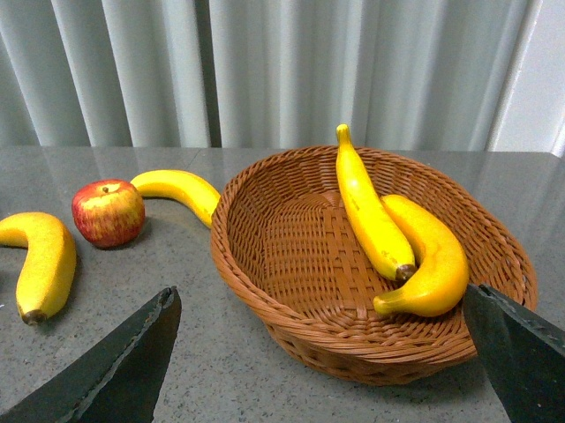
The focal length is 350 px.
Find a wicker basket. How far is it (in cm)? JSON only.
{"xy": [287, 253], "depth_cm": 35.2}
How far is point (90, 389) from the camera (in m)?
0.06
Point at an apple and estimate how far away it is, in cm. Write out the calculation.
Location: (107, 207)
Edges: (100, 180), (117, 246)
Span in the image = √((117 − 100)² + (246 − 180)²) = 68 px
Physical span ≈ 7.5 cm
Distance = focal length × physical span ÷ span in the image = 350 × 7.5 ÷ 68 = 38.6 cm
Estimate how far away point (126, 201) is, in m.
0.37
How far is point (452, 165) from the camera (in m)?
0.61
